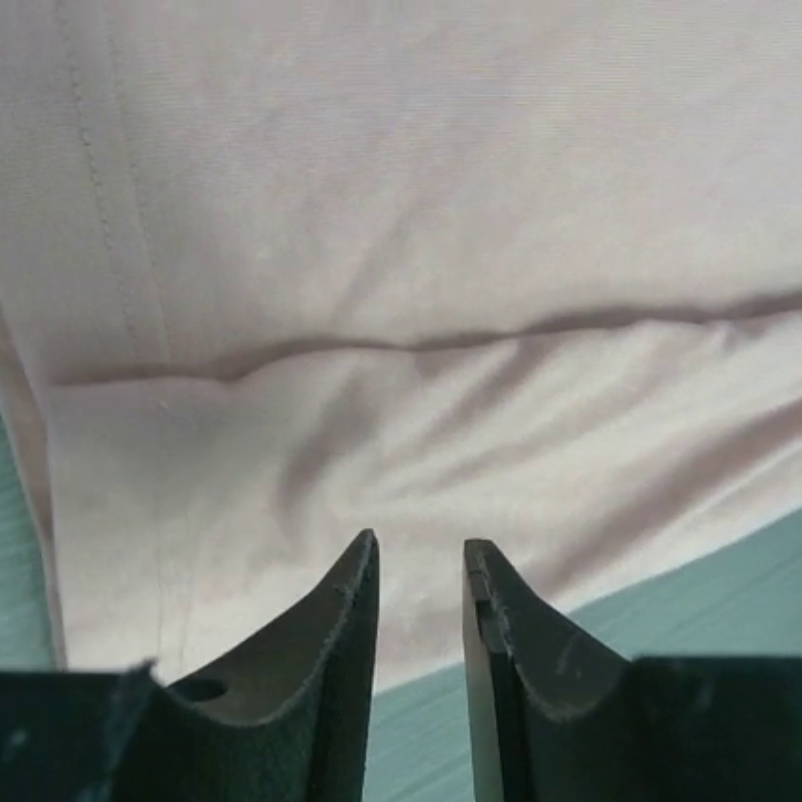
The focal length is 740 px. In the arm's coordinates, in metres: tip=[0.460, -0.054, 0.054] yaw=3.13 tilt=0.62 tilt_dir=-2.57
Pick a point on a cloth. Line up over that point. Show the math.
Cloth: pixel (433, 274)
Where the gripper would land: (338, 455)
Offset right in the image ≈ 0.026 m
Offset up in the image ≈ 0.041 m
Image right, in the arm's axes = (cos(yaw), sin(yaw)) = (cos(3.13), sin(3.13)) = (-1.000, 0.012)
Image up, in the arm's axes = (-sin(yaw), cos(yaw)) = (-0.012, -1.000)
Move = offset right * image right + offset up * image up = 0.026 * (-1.000, 0.012) + 0.041 * (-0.012, -1.000) = (-0.026, -0.041) m
Target = tip + move = (0.460, -0.054) + (-0.026, -0.041) = (0.434, -0.095) m
Length of the move = sqrt((-0.026)^2 + (-0.041)^2) = 0.049 m
Lined up to begin with (within 0.02 m)? 0.049 >= 0.02, so no
